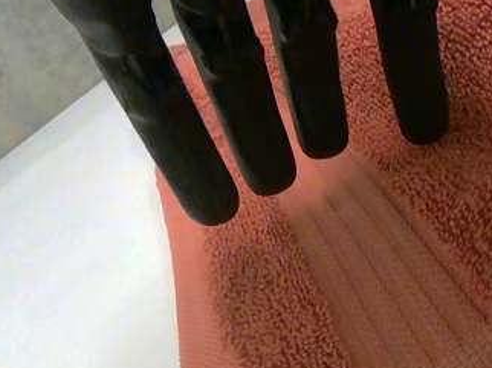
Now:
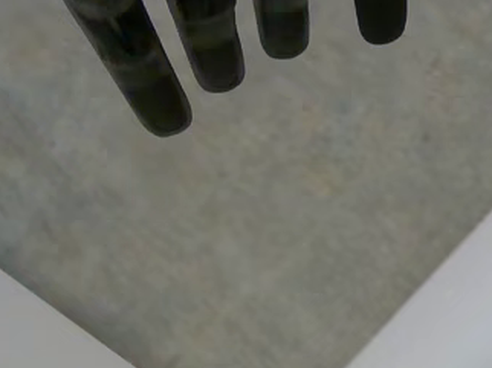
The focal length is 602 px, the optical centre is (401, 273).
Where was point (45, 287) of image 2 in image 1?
out of view
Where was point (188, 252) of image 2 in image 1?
out of view
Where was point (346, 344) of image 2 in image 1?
[60, 88]
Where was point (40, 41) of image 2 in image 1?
out of view
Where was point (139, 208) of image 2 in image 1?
out of view
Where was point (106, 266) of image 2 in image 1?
out of view
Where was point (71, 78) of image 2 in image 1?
out of view
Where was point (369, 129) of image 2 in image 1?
out of view
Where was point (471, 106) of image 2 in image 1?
out of view
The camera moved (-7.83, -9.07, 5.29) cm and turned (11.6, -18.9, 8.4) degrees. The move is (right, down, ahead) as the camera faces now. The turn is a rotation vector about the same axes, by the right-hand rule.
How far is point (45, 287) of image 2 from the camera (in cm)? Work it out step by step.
In image 1: out of view, so can't triangulate
Estimated depth ≈ 56.1 cm
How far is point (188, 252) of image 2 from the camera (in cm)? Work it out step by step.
In image 1: out of view, so can't triangulate
Estimated depth ≈ 57.8 cm
